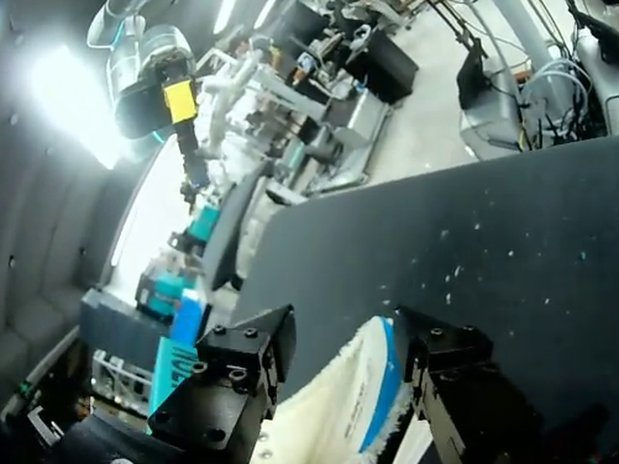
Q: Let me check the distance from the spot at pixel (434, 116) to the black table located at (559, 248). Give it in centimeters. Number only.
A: 162.6
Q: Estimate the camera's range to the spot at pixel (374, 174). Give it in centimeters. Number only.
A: 171.3
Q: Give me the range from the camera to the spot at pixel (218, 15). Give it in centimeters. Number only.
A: 264.4
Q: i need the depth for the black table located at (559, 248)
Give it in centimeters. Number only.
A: 10.5
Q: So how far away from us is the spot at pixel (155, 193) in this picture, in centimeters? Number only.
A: 467.9
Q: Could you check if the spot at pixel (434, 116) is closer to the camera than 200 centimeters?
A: yes
